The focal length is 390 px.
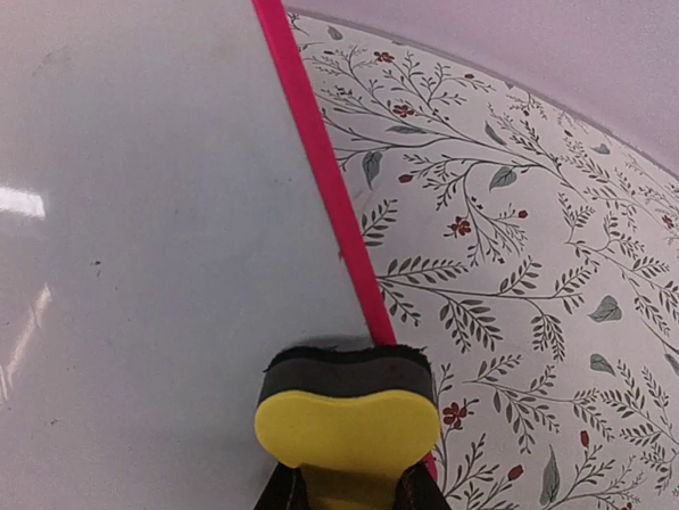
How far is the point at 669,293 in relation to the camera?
0.225m

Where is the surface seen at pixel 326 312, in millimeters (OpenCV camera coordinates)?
(-3, 13, 88)

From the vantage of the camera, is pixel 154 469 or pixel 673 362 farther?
pixel 673 362

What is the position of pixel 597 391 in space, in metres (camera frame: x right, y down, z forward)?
(0.155, 0.081, 0.187)

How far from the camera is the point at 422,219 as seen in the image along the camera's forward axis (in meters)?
0.232

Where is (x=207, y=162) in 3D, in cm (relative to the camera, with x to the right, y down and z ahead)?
(-2.6, -1.8, 7.1)

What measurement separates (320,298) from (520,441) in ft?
0.518

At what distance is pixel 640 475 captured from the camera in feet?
0.527

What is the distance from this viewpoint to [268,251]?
0.263 feet

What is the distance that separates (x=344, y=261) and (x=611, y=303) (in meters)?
0.226

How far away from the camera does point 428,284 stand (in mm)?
212

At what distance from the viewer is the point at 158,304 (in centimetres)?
7.4

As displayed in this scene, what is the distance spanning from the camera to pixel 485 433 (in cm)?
17.4

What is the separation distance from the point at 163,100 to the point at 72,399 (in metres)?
0.069

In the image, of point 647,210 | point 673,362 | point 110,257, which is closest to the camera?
point 110,257

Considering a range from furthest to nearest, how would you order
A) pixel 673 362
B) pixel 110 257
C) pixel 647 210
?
pixel 647 210
pixel 673 362
pixel 110 257

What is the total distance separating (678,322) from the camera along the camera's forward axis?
0.213 m

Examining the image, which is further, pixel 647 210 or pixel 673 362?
pixel 647 210

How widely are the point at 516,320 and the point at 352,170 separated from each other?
0.451 ft

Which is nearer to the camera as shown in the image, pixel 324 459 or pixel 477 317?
pixel 324 459

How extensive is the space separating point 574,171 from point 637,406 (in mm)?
187

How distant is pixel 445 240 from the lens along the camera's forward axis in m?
0.226
